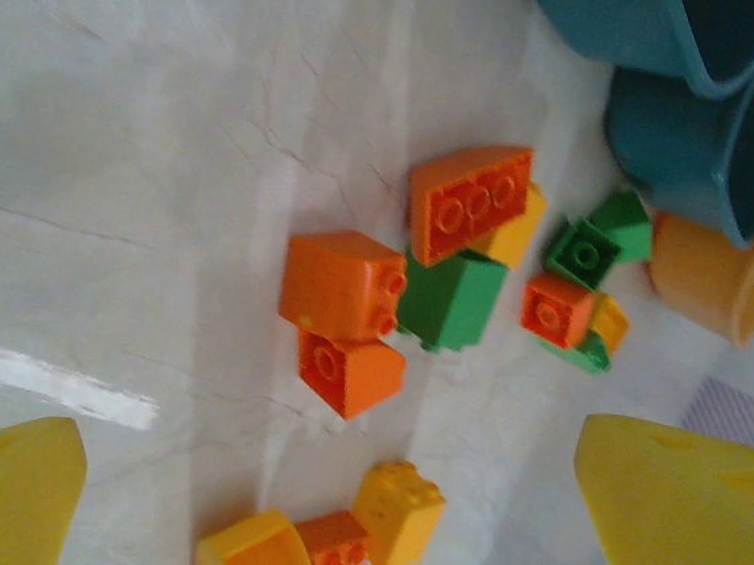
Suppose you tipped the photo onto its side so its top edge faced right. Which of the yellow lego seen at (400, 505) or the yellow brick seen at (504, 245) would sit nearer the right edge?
the yellow brick
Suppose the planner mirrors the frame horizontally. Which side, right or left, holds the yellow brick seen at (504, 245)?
left
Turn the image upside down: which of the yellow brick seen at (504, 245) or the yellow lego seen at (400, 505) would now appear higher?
the yellow lego
